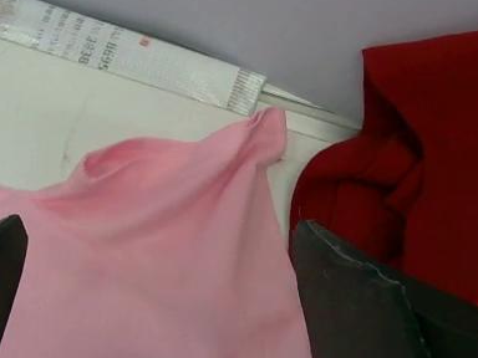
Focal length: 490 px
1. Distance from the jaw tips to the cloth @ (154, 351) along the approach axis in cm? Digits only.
1.4
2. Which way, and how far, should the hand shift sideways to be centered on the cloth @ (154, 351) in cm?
0.7 left
